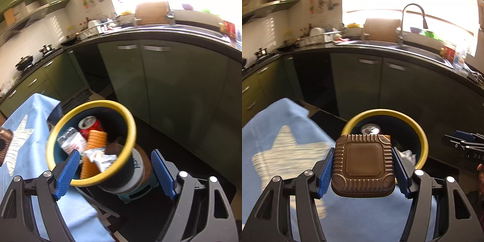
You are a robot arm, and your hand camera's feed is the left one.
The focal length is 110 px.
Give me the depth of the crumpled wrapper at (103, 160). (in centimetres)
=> 23.5 cm
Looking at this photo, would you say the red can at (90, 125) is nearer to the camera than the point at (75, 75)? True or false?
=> True
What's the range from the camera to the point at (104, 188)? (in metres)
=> 0.379 m
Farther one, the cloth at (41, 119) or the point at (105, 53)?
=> The point at (105, 53)
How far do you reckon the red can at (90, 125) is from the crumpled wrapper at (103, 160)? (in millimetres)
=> 112 mm
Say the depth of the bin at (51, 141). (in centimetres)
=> 26.5 cm
